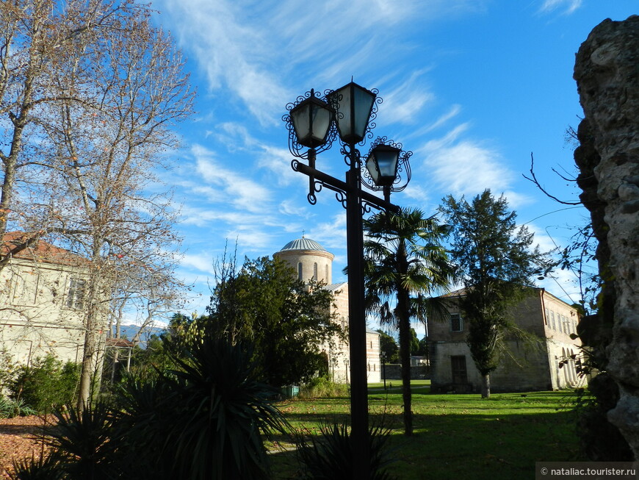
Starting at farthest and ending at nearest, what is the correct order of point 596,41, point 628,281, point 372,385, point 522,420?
point 372,385
point 522,420
point 596,41
point 628,281

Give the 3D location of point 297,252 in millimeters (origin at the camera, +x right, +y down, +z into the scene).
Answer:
(-2274, 1311, 46062)

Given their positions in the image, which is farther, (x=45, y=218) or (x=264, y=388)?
(x=45, y=218)

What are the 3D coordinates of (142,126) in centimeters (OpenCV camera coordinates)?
(-667, -430, 1656)

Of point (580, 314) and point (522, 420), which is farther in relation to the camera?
point (522, 420)

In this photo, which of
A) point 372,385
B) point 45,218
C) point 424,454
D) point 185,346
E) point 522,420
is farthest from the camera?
point 372,385

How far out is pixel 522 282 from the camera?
25562 mm

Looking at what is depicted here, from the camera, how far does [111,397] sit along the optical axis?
6066 mm

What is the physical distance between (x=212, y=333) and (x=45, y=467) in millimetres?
2371

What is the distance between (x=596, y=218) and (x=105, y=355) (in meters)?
13.3

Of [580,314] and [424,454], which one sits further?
[424,454]

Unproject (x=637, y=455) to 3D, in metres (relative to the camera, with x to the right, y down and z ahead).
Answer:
(1.99, 1.34, 2.74)

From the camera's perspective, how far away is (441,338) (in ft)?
111

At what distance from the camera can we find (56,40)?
11.6 meters

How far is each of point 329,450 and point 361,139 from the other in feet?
11.4

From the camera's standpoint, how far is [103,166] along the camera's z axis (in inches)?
588

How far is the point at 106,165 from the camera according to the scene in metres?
15.1

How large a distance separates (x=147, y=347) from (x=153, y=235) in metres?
4.23

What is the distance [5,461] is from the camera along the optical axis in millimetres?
8352

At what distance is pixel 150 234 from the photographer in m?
14.7

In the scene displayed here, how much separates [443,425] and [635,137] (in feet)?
37.1

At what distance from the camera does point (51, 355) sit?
18.3m

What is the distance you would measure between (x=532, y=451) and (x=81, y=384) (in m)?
13.1
